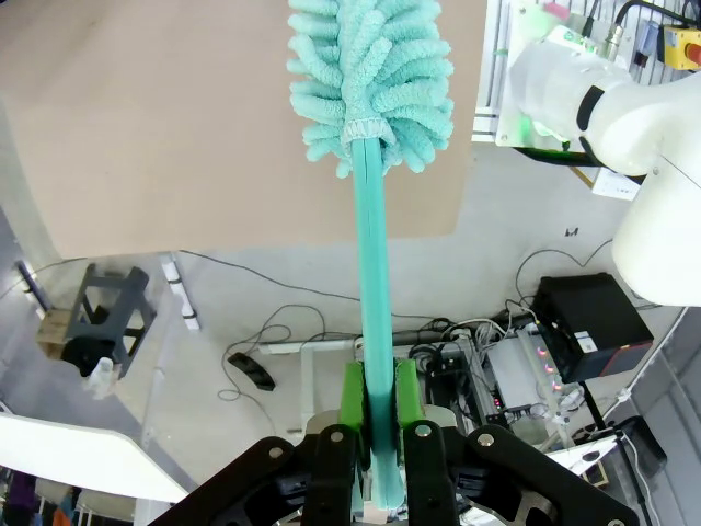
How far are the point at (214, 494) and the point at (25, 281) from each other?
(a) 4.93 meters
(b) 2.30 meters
(b) 2.30 meters
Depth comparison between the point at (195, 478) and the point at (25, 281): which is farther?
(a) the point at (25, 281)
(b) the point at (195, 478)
(b) the point at (195, 478)
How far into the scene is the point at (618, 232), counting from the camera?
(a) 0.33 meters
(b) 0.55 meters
(a) 0.33 meters
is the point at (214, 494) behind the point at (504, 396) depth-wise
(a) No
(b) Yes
(a) No
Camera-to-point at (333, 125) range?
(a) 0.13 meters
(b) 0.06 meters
(a) 0.13 meters
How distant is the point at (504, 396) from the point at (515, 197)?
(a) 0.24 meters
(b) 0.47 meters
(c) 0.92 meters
(c) 0.92 meters
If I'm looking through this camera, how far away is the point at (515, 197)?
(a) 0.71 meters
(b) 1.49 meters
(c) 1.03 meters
(b) 1.49 meters
